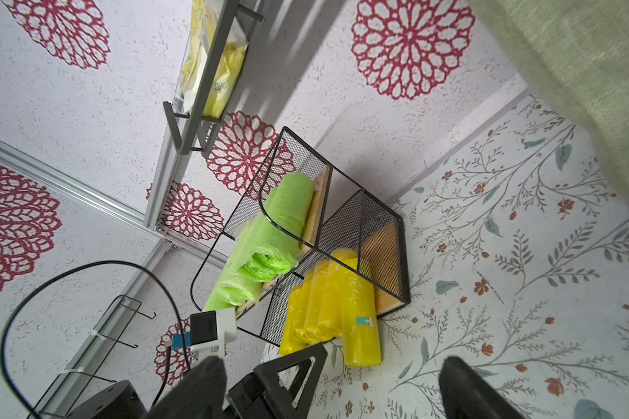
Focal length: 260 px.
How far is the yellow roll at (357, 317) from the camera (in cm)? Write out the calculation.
True size ≈ 5.0 cm
Opposite edges: (341, 319), (375, 316)
Size in pixels = √((375 - 341)² + (319 - 316)²) = 34 px
Distance = focal length · true size / size in pixels = 260 · 5.0 / 34 = 38.2 cm
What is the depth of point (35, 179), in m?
0.66
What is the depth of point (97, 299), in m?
0.63
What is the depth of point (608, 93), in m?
0.15
